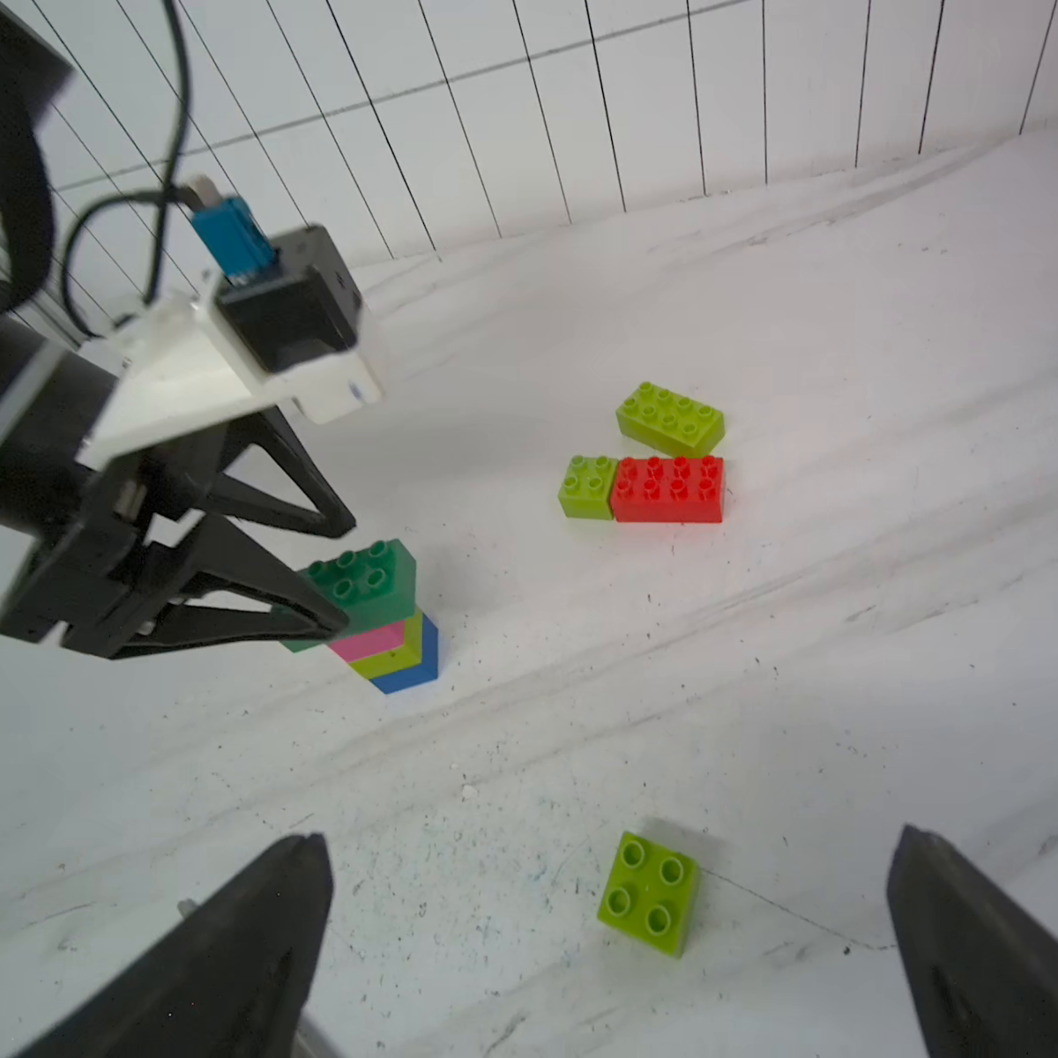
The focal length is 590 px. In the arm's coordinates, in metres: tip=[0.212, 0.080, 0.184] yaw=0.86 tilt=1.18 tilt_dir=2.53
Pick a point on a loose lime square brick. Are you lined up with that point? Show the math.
Loose lime square brick: at (651, 891)
Spot straight below the gripper: (715, 986)
Offset right in the image ≈ -0.020 m
Offset up in the image ≈ 0.026 m
Image right, in the arm's axes = (cos(yaw), sin(yaw)) = (cos(0.86), sin(0.86)) = (0.652, 0.758)
Image up, in the arm's axes = (-sin(yaw), cos(yaw)) = (-0.758, 0.652)
Move = offset right · image right + offset up · image up = -0.020 · (0.652, 0.758) + 0.026 · (-0.758, 0.652) = (-0.033, 0.002) m
Target = tip + move = (0.212, 0.080) + (-0.033, 0.002) = (0.179, 0.082) m
Distance to move = √((-0.033)² + 0.002²) = 0.033 m
Lined up (within 0.02 m)? 0.033 ≥ 0.02, so no
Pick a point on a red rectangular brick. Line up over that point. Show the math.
Red rectangular brick: at (670, 489)
Spot straight below the gripper: (715, 986)
Offset right in the image ≈ 0.001 m
Offset up in the image ≈ 0.213 m
Image right, in the arm's axes = (cos(yaw), sin(yaw)) = (cos(0.86), sin(0.86)) = (0.652, 0.758)
Image up, in the arm's axes = (-sin(yaw), cos(yaw)) = (-0.758, 0.652)
Move = offset right · image right + offset up · image up = 0.001 · (0.652, 0.758) + 0.213 · (-0.758, 0.652) = (-0.161, 0.140) m
Target = tip + move = (0.212, 0.080) + (-0.161, 0.140) = (0.051, 0.220) m
Distance to move = √((-0.161)² + 0.140²) = 0.213 m
Lined up already (within 0.02 m)? 0.213 ≥ 0.02, so no
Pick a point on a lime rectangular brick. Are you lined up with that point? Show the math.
Lime rectangular brick: at (670, 420)
Spot straight below the gripper: (715, 986)
Offset right in the image ≈ 0.005 m (measured in the arm's xy plane; from this camera angle, the point appears left of the landing spot)
Offset up in the image ≈ 0.271 m
Image right, in the arm's axes = (cos(yaw), sin(yaw)) = (cos(0.86), sin(0.86)) = (0.652, 0.758)
Image up, in the arm's axes = (-sin(yaw), cos(yaw)) = (-0.758, 0.652)
Move = offset right · image right + offset up · image up = 0.005 · (0.652, 0.758) + 0.271 · (-0.758, 0.652) = (-0.202, 0.180) m
Target = tip + move = (0.212, 0.080) + (-0.202, 0.180) = (0.010, 0.260) m
Distance to move = √((-0.202)² + 0.180²) = 0.271 m
Lined up (within 0.02 m)? 0.271 ≥ 0.02, so no
